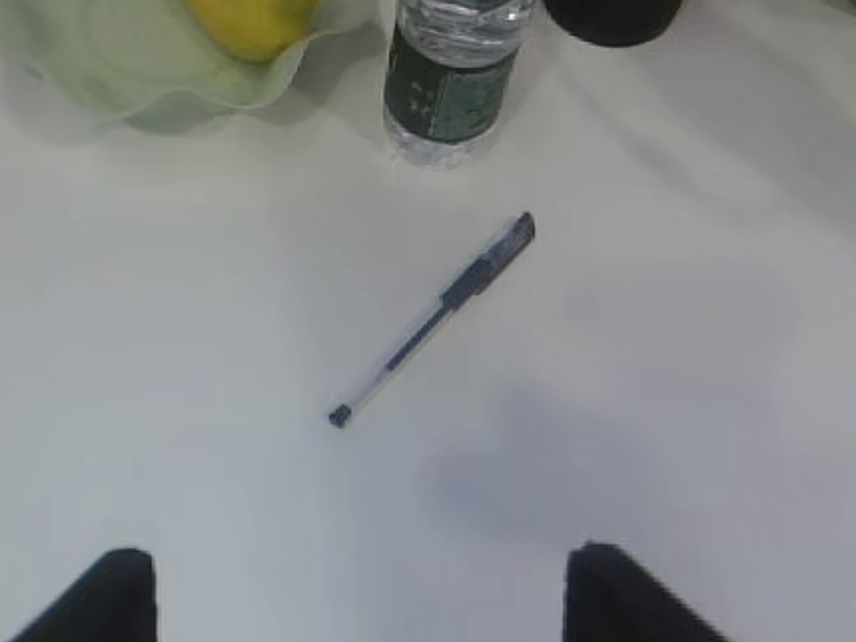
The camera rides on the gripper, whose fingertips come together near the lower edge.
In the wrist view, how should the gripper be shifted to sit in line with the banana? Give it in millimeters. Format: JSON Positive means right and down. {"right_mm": -50, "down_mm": -56}
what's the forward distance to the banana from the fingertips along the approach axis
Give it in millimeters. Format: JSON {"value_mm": 414}
